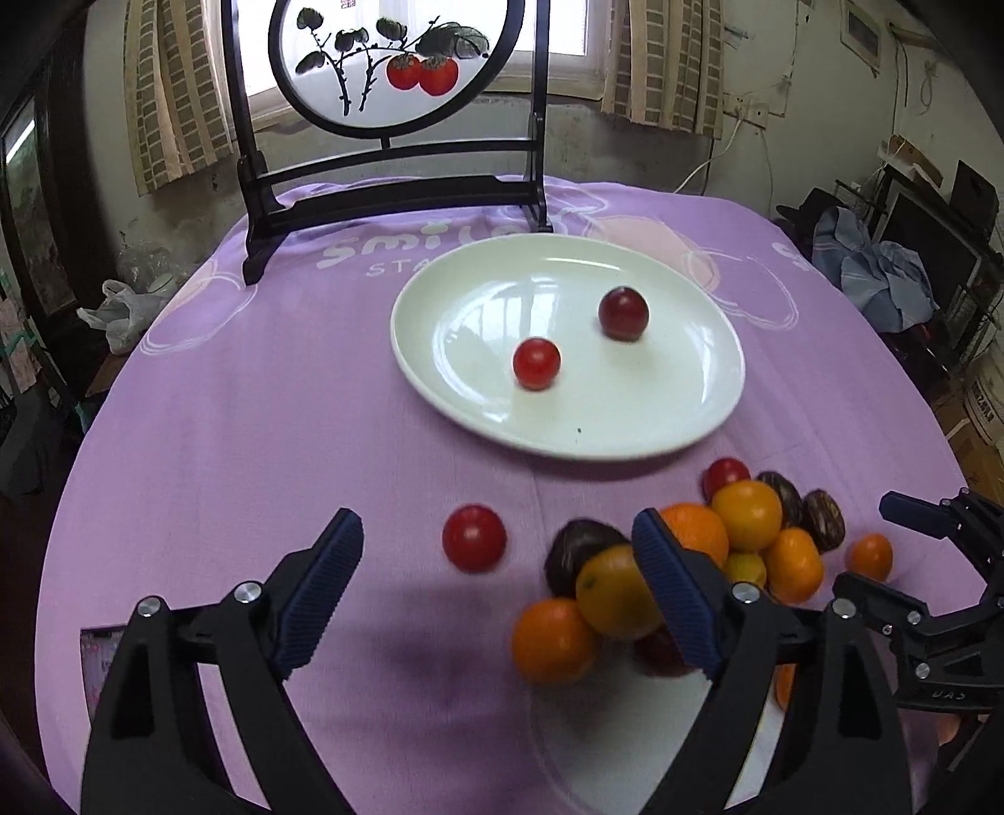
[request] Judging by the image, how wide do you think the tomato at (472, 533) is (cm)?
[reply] Approximately 2.9 cm.
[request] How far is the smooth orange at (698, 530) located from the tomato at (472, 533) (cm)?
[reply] Roughly 10.3 cm in a straight line.
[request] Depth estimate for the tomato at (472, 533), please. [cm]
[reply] Estimated at 16.7 cm.
